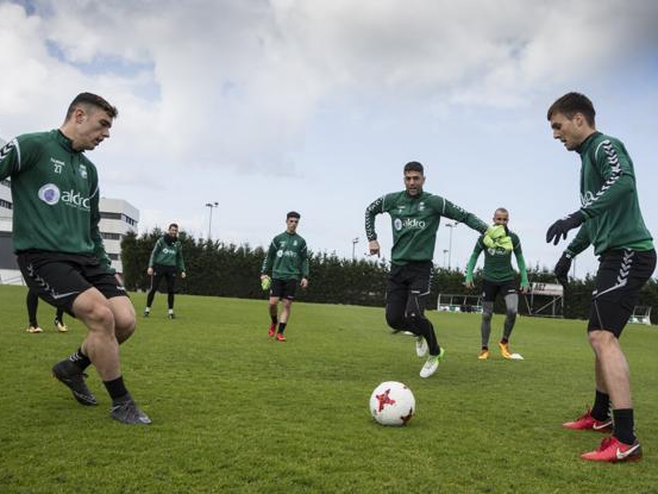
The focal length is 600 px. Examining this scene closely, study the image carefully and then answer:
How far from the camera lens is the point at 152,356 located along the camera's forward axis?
26.4ft

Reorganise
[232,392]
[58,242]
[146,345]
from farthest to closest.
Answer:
[146,345] → [232,392] → [58,242]

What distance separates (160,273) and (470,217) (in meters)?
10.9

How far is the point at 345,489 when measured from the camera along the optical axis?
3223 millimetres

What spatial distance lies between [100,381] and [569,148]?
4.85 m

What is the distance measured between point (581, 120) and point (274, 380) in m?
4.01

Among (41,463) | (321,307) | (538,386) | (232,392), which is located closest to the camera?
(41,463)

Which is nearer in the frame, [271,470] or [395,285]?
[271,470]

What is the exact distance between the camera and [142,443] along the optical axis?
12.7 feet

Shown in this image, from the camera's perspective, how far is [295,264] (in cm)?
1274

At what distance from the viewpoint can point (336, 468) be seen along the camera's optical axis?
3560 millimetres

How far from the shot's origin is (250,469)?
3.45 metres

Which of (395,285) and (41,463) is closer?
(41,463)

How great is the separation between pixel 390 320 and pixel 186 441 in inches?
163

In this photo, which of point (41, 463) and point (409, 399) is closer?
point (41, 463)

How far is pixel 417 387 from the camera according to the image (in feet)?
22.0

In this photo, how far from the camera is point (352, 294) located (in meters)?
46.6

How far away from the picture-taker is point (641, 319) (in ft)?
137

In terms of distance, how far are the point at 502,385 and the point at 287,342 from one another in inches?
194

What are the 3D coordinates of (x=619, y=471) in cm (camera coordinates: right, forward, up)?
(182, 382, -141)

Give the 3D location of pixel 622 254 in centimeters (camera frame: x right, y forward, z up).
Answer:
(218, 453, -5)

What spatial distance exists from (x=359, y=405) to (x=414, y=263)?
2.70 metres

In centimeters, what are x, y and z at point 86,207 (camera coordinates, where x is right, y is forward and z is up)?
(-197, 485, 32)
